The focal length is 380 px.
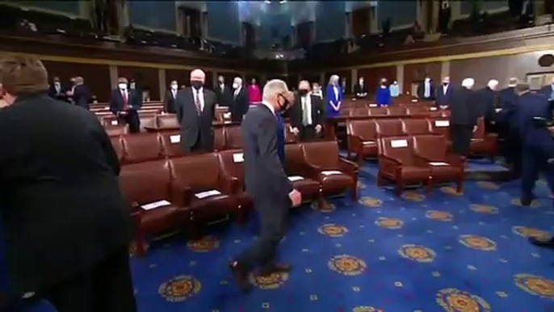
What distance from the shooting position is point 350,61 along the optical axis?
16.2 m

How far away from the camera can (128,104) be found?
751 centimetres

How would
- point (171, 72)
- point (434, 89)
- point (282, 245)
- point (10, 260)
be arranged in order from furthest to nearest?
point (171, 72), point (434, 89), point (282, 245), point (10, 260)

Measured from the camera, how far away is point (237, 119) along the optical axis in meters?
7.53

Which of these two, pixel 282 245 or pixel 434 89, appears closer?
pixel 282 245

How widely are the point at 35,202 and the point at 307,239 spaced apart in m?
2.37

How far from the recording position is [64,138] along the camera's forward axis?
4.02 ft

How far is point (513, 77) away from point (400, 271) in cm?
1007

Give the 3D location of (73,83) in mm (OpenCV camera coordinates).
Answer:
(-4574, -1628, 8484)

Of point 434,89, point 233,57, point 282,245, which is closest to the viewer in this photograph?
point 282,245

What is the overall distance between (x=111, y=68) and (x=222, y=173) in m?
10.1

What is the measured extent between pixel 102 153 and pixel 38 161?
224mm

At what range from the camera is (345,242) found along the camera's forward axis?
3193 millimetres

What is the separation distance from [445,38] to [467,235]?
35.3ft

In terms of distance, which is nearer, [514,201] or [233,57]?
[514,201]

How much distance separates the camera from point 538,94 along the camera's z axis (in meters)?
3.93

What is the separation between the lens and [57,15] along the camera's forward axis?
1196 centimetres

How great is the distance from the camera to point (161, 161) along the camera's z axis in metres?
3.50

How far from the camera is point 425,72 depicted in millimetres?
13117

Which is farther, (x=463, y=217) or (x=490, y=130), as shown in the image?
(x=490, y=130)

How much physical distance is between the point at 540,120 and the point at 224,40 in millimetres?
16904

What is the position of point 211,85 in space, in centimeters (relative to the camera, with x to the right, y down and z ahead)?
(-277, -298, 1588)

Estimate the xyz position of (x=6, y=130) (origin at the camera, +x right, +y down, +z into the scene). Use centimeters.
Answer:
(-85, -8, 118)
